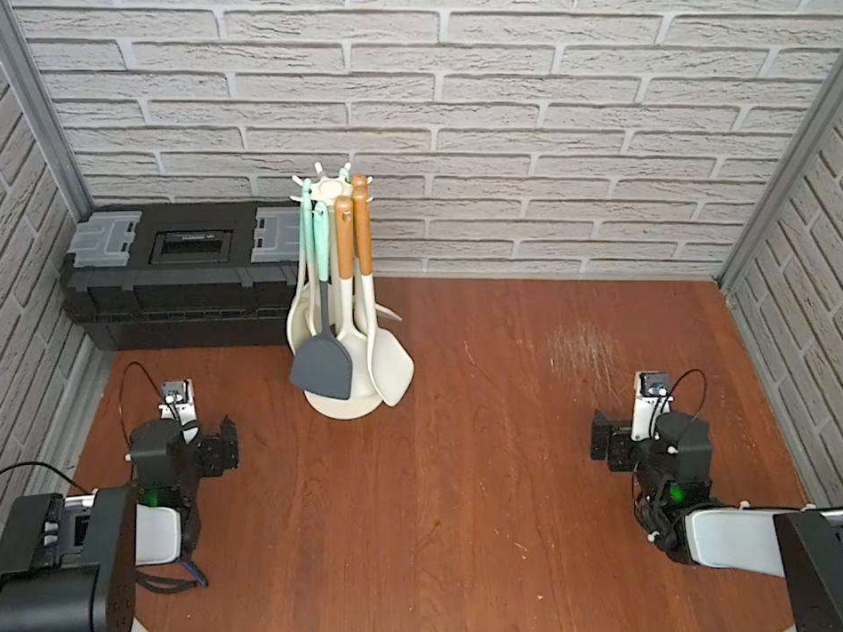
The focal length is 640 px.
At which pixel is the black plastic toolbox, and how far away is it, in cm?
(134, 276), 98.5 cm
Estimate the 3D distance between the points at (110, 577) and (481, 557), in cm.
54.8
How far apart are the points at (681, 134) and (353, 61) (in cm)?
54.1
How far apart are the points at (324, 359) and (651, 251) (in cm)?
70.3
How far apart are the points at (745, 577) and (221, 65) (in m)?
1.04
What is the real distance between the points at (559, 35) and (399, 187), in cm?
34.7
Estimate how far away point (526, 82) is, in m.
0.97
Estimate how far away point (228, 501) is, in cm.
94.8
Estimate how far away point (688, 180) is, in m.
1.11
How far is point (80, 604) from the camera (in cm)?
45.9
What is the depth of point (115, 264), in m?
1.00
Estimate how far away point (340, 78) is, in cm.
96.8
